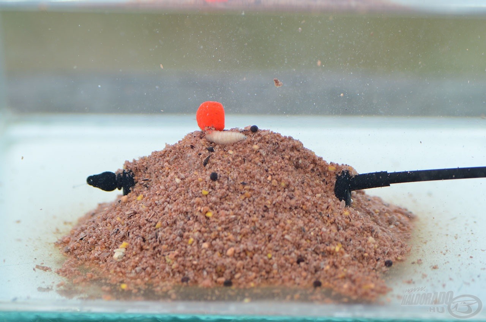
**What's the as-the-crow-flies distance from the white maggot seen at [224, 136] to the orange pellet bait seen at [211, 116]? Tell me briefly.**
Looks like 0.3 in.

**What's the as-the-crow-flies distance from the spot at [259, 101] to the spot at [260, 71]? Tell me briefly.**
Looks like 0.4 in.

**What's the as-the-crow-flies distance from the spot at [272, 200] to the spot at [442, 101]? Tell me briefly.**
Looks like 3.5 in.

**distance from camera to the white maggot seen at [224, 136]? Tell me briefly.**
Approximately 6.3 in.

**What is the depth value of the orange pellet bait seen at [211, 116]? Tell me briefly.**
Estimated at 6.5 in.

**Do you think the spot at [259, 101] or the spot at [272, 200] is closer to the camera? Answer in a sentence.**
The spot at [272, 200] is closer to the camera.

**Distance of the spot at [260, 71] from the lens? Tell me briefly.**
Close to 8.0 in.

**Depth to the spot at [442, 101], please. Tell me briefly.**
Maybe 8.1 in.

